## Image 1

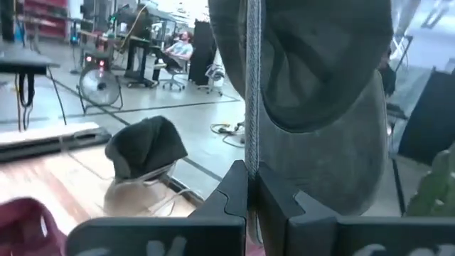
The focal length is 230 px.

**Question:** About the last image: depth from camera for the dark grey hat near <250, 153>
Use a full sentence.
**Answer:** The camera sees the dark grey hat near <250, 153> at a depth of 0.10 metres.

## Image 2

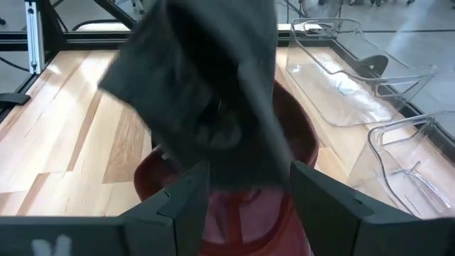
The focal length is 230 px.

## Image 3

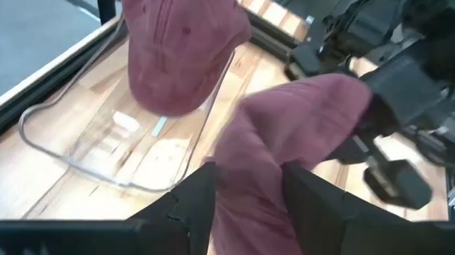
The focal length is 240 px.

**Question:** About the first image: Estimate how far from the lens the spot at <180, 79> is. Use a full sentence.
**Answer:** The spot at <180, 79> lies at roughly 5.26 metres from the camera.

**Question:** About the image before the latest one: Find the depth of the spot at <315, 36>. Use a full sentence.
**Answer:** The distance between the lens and the spot at <315, 36> is 0.67 metres.

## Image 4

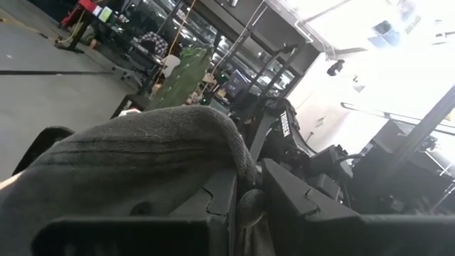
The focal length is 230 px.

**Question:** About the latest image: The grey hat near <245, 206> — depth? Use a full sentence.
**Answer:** The camera is separated from the grey hat near <245, 206> by 0.09 metres.

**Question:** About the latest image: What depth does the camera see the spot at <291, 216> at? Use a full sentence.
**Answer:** The spot at <291, 216> has a depth from the camera of 0.07 metres.

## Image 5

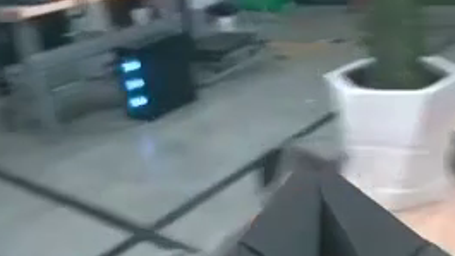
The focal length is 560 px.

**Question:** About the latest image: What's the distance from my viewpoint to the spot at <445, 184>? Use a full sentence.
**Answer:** The depth of the spot at <445, 184> is 0.60 metres.

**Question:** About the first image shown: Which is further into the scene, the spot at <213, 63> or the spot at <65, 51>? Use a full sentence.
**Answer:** Comparing the spot at <65, 51> and the spot at <213, 63>, the more distant object is the spot at <213, 63>.

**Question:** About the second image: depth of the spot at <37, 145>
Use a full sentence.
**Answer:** Measured from the camera, the spot at <37, 145> is 0.35 metres away.

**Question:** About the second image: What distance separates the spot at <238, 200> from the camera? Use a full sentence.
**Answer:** Measured from the camera, the spot at <238, 200> is 0.27 metres away.

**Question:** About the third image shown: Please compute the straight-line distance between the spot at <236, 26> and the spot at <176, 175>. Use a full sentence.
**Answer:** The direct distance between the spot at <236, 26> and the spot at <176, 175> works out to 0.22 metres.

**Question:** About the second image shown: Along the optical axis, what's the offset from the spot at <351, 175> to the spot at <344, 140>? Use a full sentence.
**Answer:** Relative to the spot at <351, 175>, the spot at <344, 140> is further back by 0.06 metres.

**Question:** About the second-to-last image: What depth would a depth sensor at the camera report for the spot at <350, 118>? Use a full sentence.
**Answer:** The distance from the camera to the spot at <350, 118> is 4.10 metres.

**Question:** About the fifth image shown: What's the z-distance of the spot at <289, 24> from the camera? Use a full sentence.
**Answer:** The depth at the spot at <289, 24> is 5.44 metres.

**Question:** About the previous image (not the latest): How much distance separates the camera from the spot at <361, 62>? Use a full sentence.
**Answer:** The depth at the spot at <361, 62> is 3.95 metres.

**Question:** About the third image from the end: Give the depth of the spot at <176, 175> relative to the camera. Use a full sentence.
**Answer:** Relative to the camera, the spot at <176, 175> sits at a depth of 0.35 metres.

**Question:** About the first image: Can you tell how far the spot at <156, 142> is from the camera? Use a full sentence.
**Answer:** The depth of the spot at <156, 142> is 0.50 metres.

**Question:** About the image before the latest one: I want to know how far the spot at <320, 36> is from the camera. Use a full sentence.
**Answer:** From where the picture was taken, the spot at <320, 36> is about 4.41 metres away.

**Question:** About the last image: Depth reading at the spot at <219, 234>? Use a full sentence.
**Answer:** The distance from the camera to the spot at <219, 234> comes out to 2.24 metres.

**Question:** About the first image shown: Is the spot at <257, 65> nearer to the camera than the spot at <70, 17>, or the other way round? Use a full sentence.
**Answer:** Comparing the spot at <70, 17> and the spot at <257, 65>, the smaller distance from the camera belongs to the spot at <257, 65>.

